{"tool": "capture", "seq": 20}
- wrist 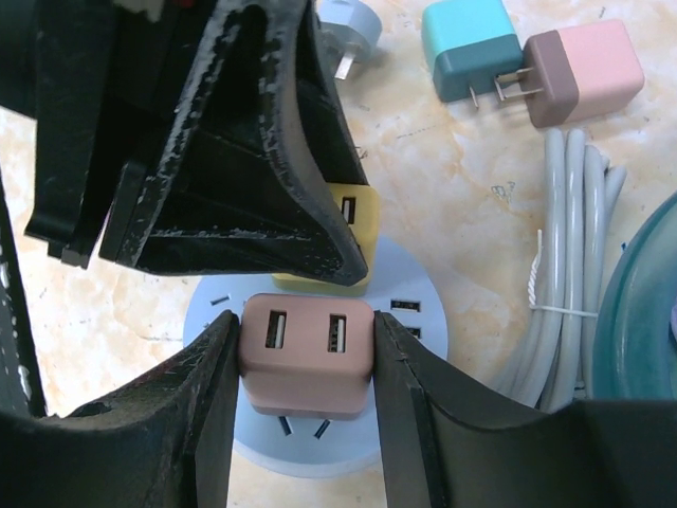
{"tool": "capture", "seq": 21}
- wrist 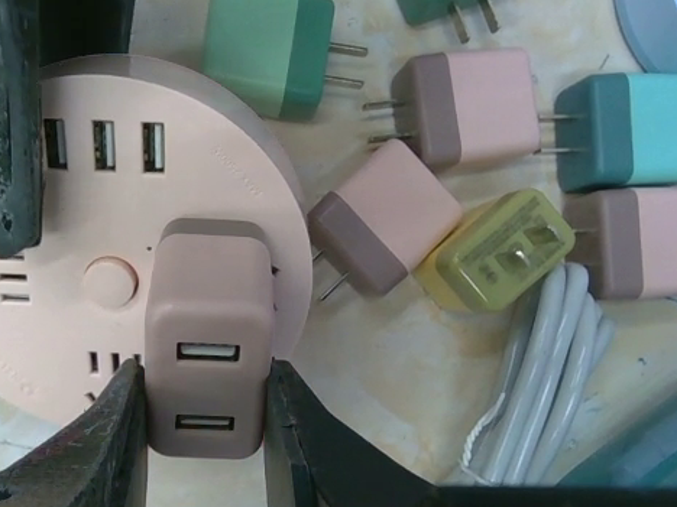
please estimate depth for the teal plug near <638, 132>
251 mm

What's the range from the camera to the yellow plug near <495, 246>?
217 mm

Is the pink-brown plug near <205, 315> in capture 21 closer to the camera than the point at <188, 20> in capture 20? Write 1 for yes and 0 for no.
0

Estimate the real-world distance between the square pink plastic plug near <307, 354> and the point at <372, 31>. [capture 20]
186 mm

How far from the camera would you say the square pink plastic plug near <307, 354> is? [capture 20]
128 mm

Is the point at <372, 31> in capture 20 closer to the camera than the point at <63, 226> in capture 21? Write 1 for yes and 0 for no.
0

